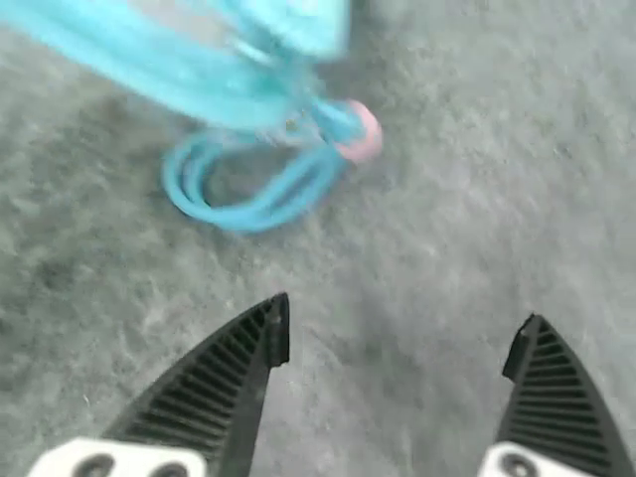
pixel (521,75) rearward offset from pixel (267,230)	4 cm
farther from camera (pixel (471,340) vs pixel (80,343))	pixel (471,340)
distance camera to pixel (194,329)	19 cm
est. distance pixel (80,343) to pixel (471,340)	17 cm
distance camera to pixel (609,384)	22 cm
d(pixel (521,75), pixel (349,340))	17 cm
